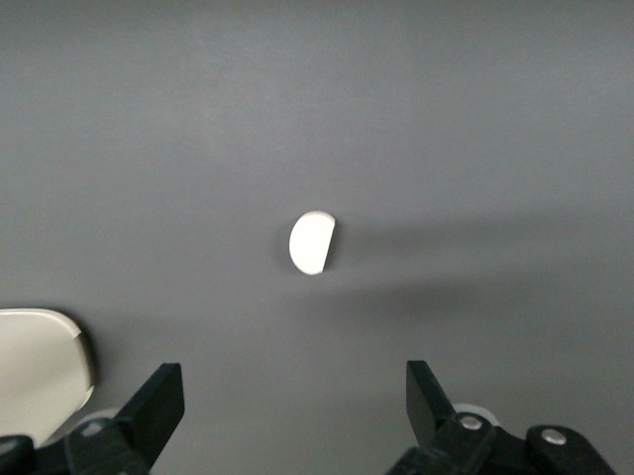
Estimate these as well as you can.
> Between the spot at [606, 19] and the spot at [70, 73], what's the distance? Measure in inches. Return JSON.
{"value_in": 21.4}
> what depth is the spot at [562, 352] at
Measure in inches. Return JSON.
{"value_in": 17.8}
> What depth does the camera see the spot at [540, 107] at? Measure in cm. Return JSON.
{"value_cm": 39.3}
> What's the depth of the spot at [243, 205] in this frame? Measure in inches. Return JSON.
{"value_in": 16.7}
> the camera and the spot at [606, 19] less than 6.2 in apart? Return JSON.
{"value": false}
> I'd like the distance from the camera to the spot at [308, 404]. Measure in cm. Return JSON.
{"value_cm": 47.6}
